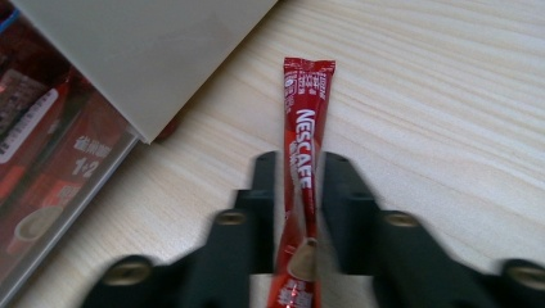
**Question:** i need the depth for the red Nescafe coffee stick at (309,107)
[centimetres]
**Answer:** About 11.2 centimetres.

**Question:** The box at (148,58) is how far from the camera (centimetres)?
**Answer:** About 9.7 centimetres.

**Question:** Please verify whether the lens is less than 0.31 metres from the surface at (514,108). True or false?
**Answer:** True.

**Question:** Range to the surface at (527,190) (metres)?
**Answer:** About 0.117 metres.

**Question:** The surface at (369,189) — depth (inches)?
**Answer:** About 2.9 inches.

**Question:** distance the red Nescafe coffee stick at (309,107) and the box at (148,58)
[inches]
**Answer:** About 2.4 inches.

